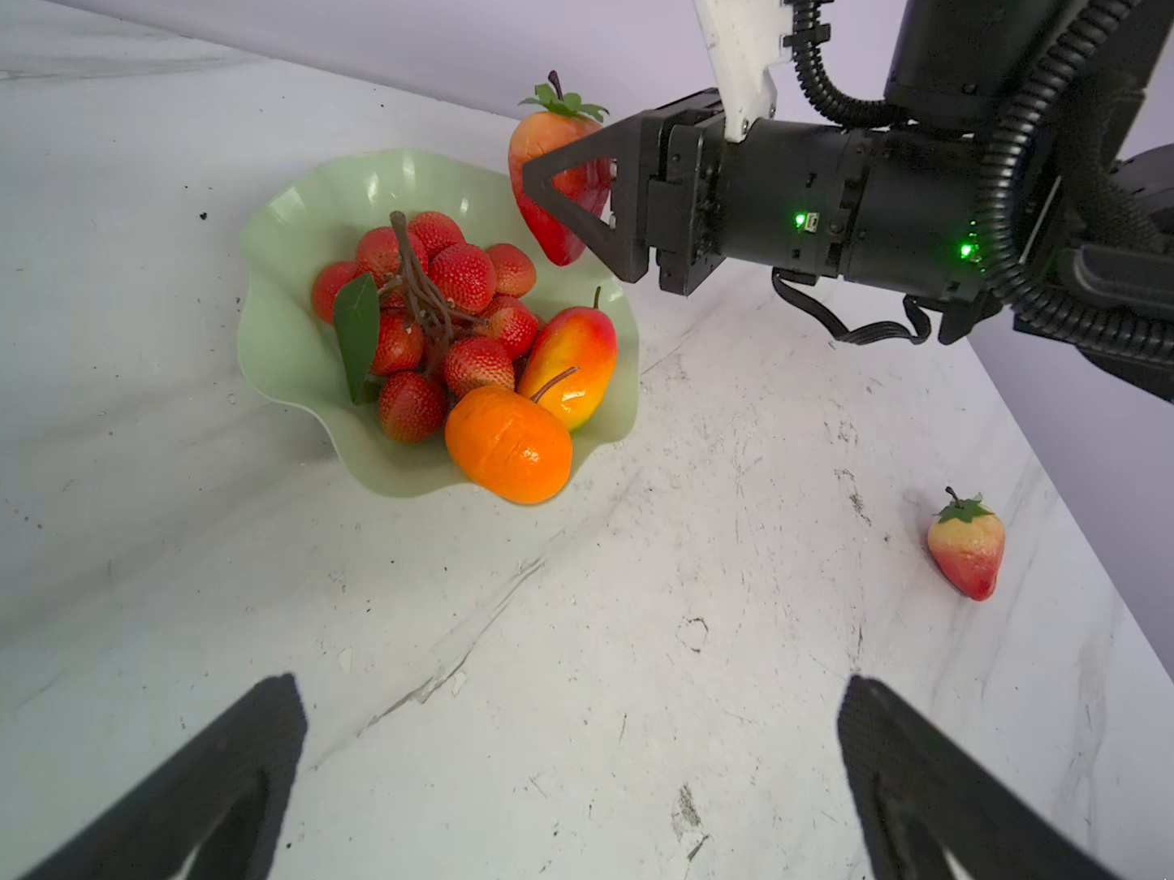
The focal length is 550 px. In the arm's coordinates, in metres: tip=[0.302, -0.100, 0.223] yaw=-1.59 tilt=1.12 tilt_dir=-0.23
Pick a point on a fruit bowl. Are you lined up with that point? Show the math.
Fruit bowl: at (306, 230)
Going straight down, the gripper lands at: (390, 775)
Gap right in the picture ≈ -0.098 m
Gap up in the picture ≈ 0.237 m
Picture right, in the arm's axes = (cos(yaw), sin(yaw)) = (cos(-1.59), sin(-1.59)) = (-0.019, -1.000)
Picture up, in the arm's axes = (-sin(yaw), cos(yaw)) = (1.000, -0.019)
Move = gap right × picture right + gap up × picture up = -0.098 × (-0.019, -1.000) + 0.237 × (1.000, -0.019) = (0.239, 0.093) m
Target = tip + move = (0.302, -0.100) + (0.239, 0.093) = (0.541, -0.007) m
Distance to move = √(0.239² + 0.093²) = 0.256 m
Lined up (within 0.02 m)? 0.256 ≥ 0.02, so no
